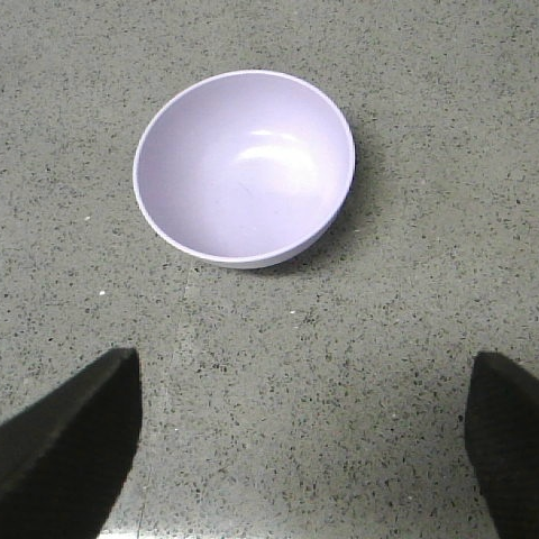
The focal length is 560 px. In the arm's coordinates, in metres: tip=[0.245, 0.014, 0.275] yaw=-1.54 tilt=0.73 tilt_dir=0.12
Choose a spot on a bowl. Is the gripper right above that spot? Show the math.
Bowl: pixel (244, 167)
Spot straight below the gripper: (329, 435)
Gap right in the picture ≈ -0.059 m
Gap up in the picture ≈ 0.173 m
Picture right, in the arm's axes = (cos(yaw), sin(yaw)) = (cos(-1.54), sin(-1.54)) = (0.031, -1.000)
Picture up, in the arm's axes = (-sin(yaw), cos(yaw)) = (1.000, 0.031)
Move = gap right × picture right + gap up × picture up = -0.059 × (0.031, -1.000) + 0.173 × (1.000, 0.031) = (0.171, 0.064) m
New position = tip + move = (0.245, 0.014) + (0.171, 0.064) = (0.416, 0.078) m
Length of the move = √(0.171² + 0.064²) = 0.183 m
Lined up (within 0.02 m)? 0.183 ≥ 0.02, so no
